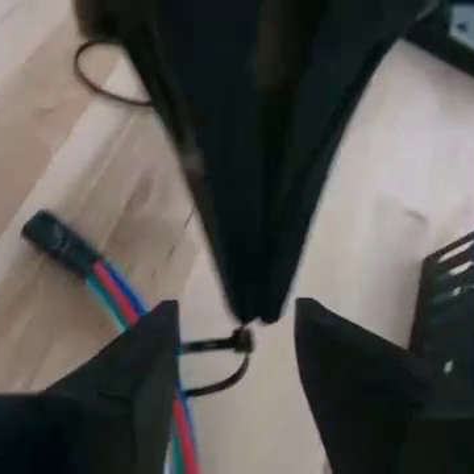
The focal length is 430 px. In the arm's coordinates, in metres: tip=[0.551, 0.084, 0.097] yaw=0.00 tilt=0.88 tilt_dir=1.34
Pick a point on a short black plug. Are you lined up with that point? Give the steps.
Short black plug: at (53, 236)
Going straight down, the gripper lands at: (238, 311)
Offset right in the picture ≈ -0.056 m
Offset up in the picture ≈ 0.059 m
Picture right, in the arm's axes = (cos(yaw), sin(yaw)) = (cos(0.00), sin(0.00)) = (1.000, 0.000)
Picture up, in the arm's axes = (-sin(yaw), cos(yaw)) = (0.000, 1.000)
Move = offset right * picture right + offset up * picture up = -0.056 * (1.000, 0.000) + 0.059 * (0.000, 1.000) = (-0.056, 0.059) m
Target = tip + move = (0.551, 0.084) + (-0.056, 0.059) = (0.495, 0.143) m
Distance to move = sqrt((-0.056)^2 + 0.059^2) = 0.081 m
Lined up (within 0.02 m)? 0.081 >= 0.02, so no
